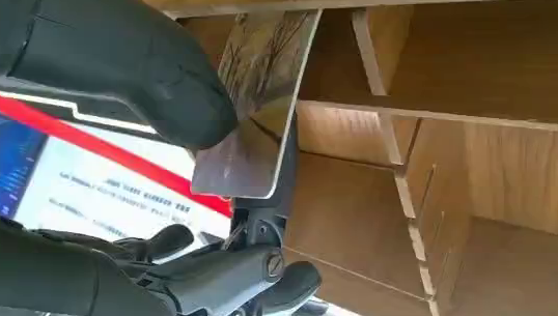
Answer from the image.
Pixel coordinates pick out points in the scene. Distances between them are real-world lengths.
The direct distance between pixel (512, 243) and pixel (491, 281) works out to 21 mm.
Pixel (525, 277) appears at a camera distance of 221 mm.
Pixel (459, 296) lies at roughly 229 mm from the camera.
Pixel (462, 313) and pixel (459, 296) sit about 8 mm from each other.
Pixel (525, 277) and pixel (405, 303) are 57 mm apart.
